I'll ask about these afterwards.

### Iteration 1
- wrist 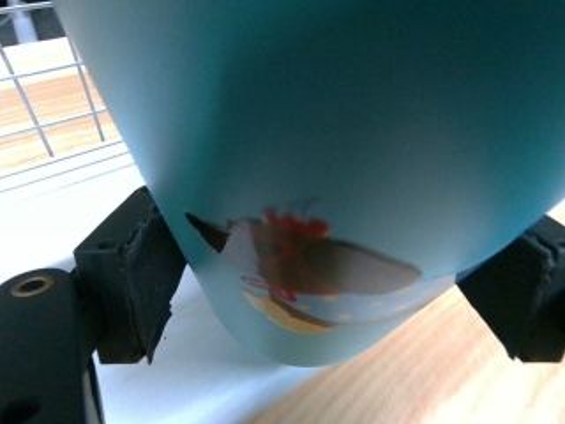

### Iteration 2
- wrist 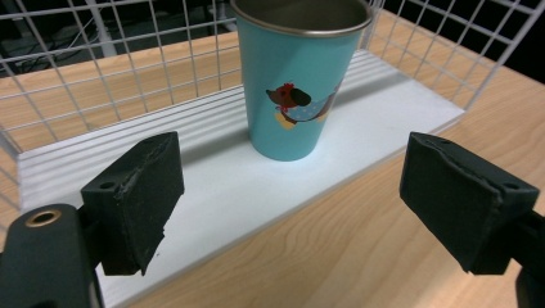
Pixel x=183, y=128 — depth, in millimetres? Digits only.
260
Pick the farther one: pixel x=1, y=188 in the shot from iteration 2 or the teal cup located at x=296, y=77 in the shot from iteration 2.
pixel x=1, y=188 in the shot from iteration 2
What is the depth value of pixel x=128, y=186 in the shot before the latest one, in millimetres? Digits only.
198
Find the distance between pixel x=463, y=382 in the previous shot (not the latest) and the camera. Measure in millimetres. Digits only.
158
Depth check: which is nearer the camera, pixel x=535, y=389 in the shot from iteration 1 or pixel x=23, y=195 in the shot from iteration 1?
pixel x=535, y=389 in the shot from iteration 1
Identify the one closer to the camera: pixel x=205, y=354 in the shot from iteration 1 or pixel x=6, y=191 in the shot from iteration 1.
pixel x=205, y=354 in the shot from iteration 1
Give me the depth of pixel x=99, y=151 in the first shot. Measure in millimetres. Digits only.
214
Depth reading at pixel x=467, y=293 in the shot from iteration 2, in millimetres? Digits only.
187
